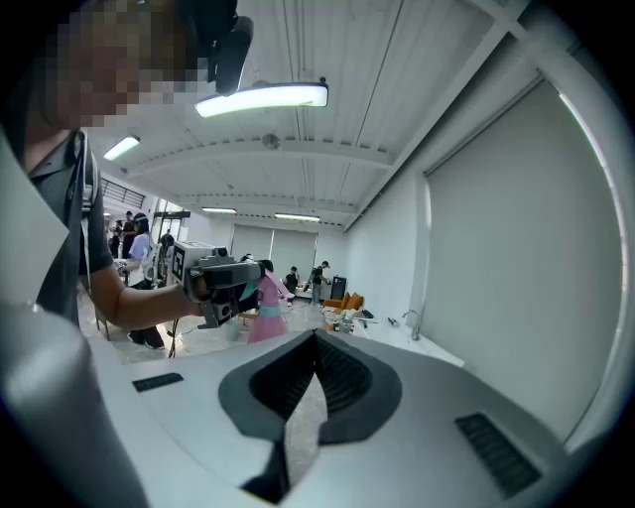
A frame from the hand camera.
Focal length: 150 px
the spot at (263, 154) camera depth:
1.6 m
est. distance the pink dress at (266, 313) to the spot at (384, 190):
2.6 m
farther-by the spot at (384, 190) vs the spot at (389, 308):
0.6 m
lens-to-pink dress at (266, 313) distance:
0.2 m
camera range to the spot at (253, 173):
2.4 m
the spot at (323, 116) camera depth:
1.2 m
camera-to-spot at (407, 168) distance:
1.5 m
